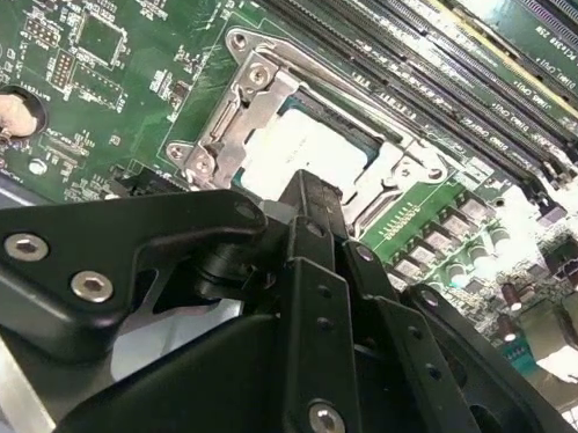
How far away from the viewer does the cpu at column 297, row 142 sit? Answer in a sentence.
It's roughly 183 millimetres from the lens.
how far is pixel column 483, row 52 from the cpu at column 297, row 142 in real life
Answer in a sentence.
It comes to 74 millimetres.
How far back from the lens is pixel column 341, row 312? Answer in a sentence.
The camera is 91 millimetres from pixel column 341, row 312.
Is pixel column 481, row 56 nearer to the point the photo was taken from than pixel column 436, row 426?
No
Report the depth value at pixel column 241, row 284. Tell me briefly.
116 millimetres, roughly.
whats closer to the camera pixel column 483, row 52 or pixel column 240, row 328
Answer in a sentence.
That's pixel column 240, row 328.
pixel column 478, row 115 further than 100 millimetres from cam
Yes
